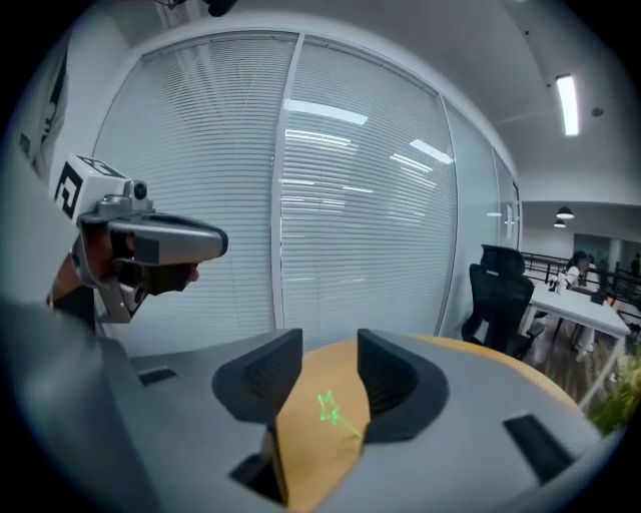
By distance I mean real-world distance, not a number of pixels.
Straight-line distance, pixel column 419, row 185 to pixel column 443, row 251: 464 millimeters.
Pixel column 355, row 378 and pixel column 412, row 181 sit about 913 millimeters from each other.
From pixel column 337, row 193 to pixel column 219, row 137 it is 530 millimeters.
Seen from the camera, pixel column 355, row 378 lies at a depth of 396 millimeters.
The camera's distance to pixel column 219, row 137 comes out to 435 millimeters.
